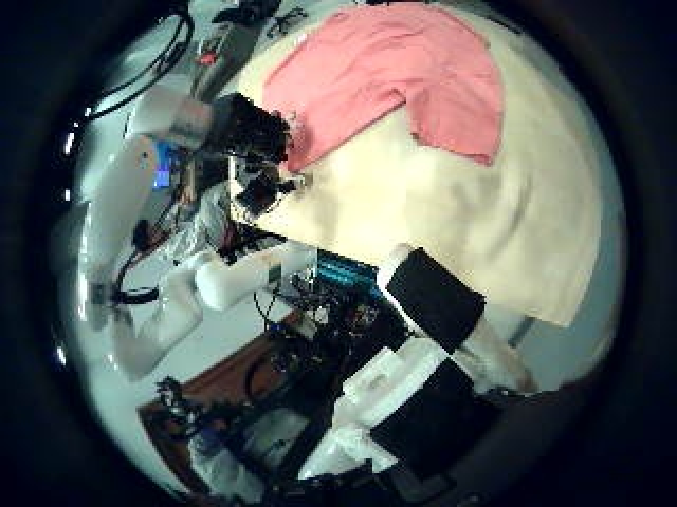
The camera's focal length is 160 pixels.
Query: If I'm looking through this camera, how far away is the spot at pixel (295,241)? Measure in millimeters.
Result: 483 millimeters
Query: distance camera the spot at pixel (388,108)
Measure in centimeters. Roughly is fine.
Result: 22 centimeters
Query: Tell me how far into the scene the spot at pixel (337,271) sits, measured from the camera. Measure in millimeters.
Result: 477 millimeters
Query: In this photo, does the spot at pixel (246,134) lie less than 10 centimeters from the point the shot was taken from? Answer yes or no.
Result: no
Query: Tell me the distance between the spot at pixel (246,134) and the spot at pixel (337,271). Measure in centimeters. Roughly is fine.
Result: 41 centimeters
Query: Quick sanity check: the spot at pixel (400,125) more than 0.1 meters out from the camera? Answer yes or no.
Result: yes
